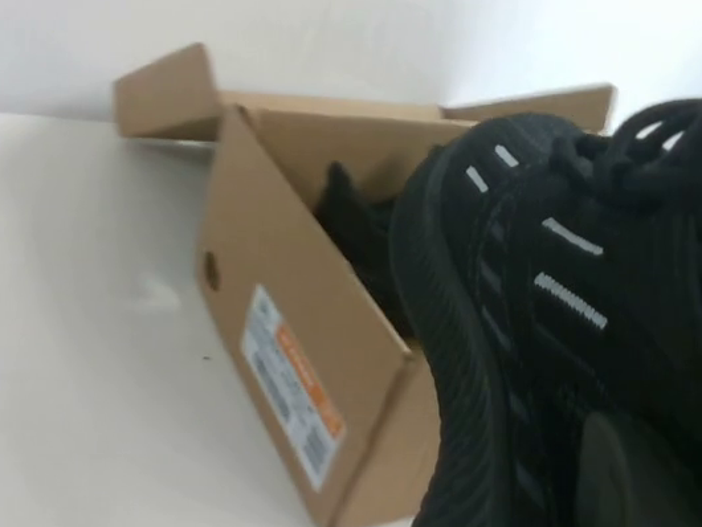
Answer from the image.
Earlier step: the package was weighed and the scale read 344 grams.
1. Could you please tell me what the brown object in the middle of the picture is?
It is an open cardboard box with a white and orange label on its side.
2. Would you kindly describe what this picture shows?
A black shoe with white stitched marks and black laces is close to the camera on the right, in front of an open brown cardboard box with something dark inside, on a white surface.
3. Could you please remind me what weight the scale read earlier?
344 grams
4. what is distance of point (311, 265) to the camera
[cm] Tell me briefly.
39.1 centimetres from the camera.
5. For this image, determine the depth of the label located at (292, 379). [cm] Tell me briefly.
I'd estimate 41.2 centimetres.
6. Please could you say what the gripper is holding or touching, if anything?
The gripper appears to be holding a black shoe.
7. need distance the open box located at (286, 326) to the label located at (292, 379)
[cm] Tell me briefly.
Just about 2.8 centimetres.
8. Need the camera-distance difference: the open box located at (286, 326) minus point (382, 437). [cm] Tell me briefly.
It's 6.0 centimetres deeper.
